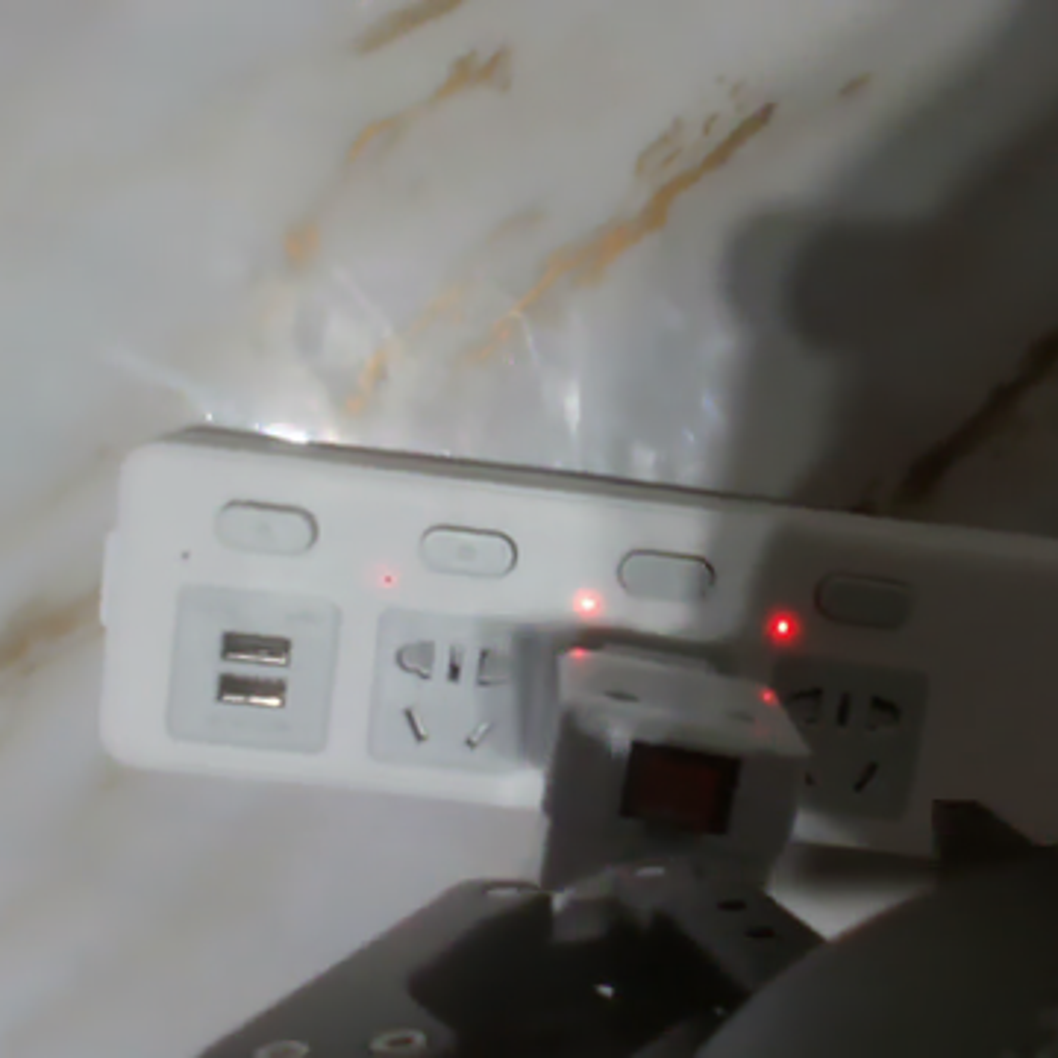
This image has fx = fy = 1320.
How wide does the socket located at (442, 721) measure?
About 0.030m.

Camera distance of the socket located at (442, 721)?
About 0.282m.

